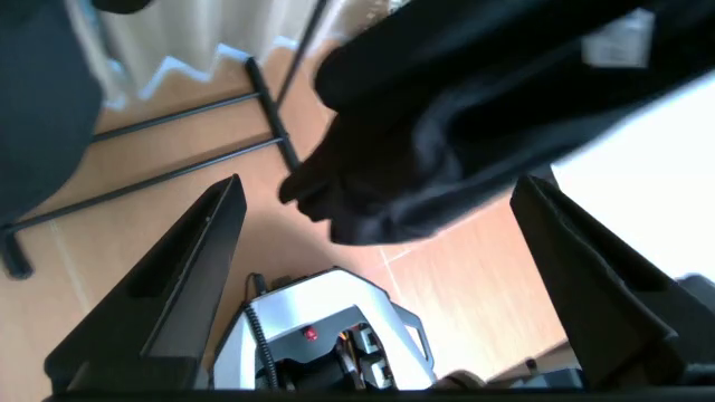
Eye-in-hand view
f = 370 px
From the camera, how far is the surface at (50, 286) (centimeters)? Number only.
93.0
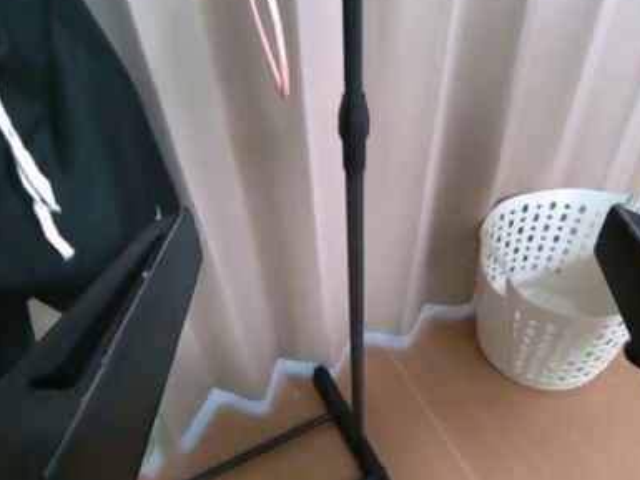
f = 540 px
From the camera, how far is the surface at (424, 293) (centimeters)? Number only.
133.4
